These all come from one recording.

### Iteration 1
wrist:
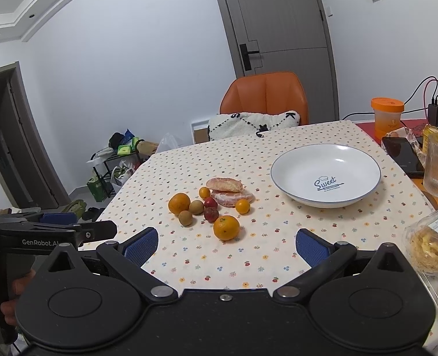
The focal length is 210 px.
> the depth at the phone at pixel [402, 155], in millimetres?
351 mm

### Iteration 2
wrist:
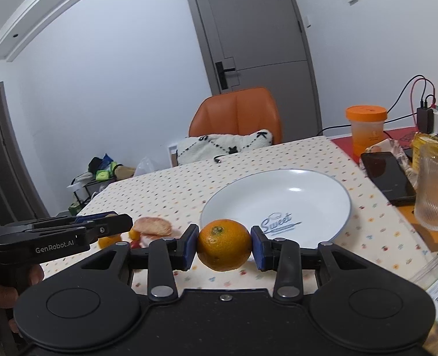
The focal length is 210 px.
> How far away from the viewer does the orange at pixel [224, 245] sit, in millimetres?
119 mm
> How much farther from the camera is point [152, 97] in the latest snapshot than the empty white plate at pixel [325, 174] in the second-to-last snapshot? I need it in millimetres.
1342 mm

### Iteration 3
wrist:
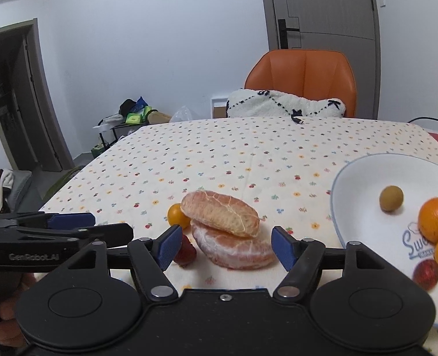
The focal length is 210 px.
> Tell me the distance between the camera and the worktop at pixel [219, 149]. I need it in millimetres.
352 mm
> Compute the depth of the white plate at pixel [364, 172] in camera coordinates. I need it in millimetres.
187 mm
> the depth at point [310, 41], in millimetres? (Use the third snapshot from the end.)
1450 mm
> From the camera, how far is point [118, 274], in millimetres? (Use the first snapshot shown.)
64 mm
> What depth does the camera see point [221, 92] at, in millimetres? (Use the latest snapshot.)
1649 mm
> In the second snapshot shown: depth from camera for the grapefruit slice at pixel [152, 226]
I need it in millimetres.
323 mm
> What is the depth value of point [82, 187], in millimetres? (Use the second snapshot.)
1898 mm
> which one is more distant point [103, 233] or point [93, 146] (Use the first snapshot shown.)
point [93, 146]
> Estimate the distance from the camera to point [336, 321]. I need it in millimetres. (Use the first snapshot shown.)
39 mm
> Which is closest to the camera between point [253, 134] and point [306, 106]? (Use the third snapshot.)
point [253, 134]
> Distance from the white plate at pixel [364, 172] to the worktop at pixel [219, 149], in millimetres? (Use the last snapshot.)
226 mm
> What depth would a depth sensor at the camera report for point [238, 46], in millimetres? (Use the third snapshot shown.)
1410 mm
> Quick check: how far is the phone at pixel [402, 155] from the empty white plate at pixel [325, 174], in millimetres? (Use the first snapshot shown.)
210 mm
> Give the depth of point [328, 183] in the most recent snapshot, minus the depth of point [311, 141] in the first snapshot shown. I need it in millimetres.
-310 mm
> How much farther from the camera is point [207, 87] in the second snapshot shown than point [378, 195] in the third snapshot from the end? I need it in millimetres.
1382 mm
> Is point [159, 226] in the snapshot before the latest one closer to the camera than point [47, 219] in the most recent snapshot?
no
